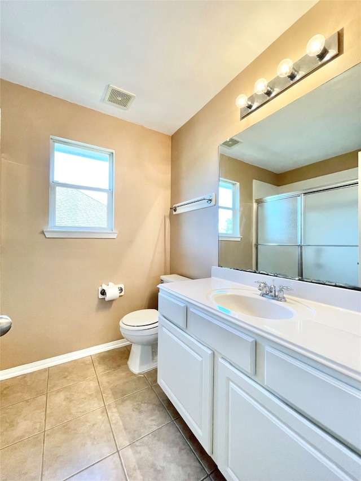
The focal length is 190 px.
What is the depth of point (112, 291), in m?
1.99
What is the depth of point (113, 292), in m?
1.96
